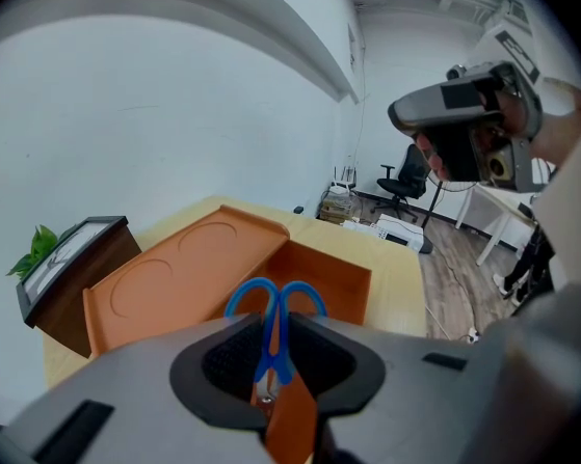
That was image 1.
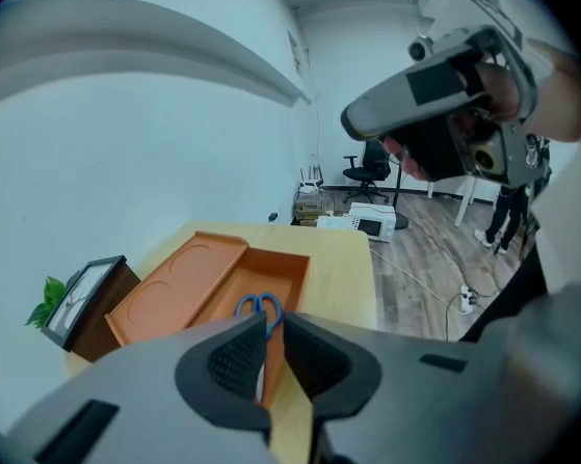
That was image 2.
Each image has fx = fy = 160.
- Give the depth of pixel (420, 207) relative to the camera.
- About 78.6 inches.
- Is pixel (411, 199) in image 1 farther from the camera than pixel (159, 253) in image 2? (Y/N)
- Y.
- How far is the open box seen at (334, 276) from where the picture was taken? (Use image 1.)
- About 8.4 inches.
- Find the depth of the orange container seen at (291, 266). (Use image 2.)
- About 10.9 inches.
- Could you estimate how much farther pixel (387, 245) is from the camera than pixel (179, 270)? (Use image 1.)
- About 6.5 inches.
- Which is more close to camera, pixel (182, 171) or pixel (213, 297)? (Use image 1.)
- Pixel (213, 297).
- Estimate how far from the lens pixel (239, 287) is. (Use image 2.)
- About 11.0 inches.
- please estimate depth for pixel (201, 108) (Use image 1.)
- About 14.4 inches.
